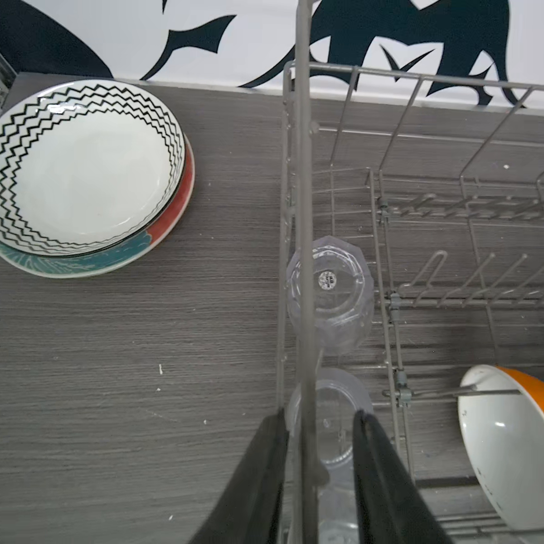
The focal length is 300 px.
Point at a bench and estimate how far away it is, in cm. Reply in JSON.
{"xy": [59, 400], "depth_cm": 29.2}
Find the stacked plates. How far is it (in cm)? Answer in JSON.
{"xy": [78, 165], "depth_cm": 36.0}
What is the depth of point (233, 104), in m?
0.450
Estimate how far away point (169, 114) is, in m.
0.352
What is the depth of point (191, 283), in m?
0.347
